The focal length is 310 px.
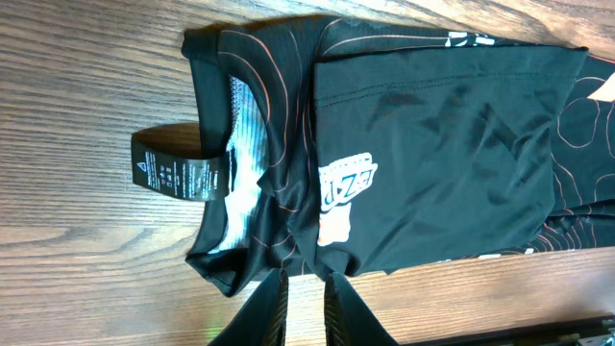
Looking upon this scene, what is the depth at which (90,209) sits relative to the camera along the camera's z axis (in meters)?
0.172

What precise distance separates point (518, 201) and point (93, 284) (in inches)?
12.61

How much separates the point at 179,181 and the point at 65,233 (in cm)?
8.1

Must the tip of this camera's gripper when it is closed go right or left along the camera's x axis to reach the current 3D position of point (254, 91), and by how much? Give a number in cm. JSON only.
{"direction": "left", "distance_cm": 2.3}

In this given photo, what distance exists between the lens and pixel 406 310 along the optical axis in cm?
33.3

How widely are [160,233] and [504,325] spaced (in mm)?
468

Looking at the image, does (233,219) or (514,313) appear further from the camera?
(514,313)

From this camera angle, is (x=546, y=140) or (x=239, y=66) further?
(x=546, y=140)

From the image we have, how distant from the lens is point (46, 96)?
0.134 metres

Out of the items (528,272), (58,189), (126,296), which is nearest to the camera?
(58,189)

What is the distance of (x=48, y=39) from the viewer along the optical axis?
0.122 meters

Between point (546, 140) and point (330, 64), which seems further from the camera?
point (546, 140)

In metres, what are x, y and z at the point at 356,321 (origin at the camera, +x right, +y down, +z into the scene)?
(0.010, 0.029, 0.062)

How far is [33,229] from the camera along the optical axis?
17.1cm

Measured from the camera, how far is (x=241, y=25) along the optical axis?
0.134 metres

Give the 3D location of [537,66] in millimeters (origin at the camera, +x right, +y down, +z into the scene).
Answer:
(135, -63, 182)

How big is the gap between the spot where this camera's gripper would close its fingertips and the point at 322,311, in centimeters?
22.3

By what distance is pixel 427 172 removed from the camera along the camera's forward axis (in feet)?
0.668

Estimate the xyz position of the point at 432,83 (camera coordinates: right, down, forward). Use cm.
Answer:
(6.8, -5.0, 17.1)

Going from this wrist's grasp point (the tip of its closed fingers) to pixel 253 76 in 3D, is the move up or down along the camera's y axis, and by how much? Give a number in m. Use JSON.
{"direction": "up", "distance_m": 0.076}

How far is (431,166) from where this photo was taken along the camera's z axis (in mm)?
202

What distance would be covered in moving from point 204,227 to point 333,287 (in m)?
0.139

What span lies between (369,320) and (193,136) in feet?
0.427

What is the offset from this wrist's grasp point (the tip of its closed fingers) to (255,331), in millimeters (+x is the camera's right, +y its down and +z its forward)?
(-9, -4, -37)

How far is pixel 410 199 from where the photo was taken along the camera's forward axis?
0.695 ft

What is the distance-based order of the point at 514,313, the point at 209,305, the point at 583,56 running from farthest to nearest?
the point at 514,313
the point at 209,305
the point at 583,56

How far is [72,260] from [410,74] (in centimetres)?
22.7
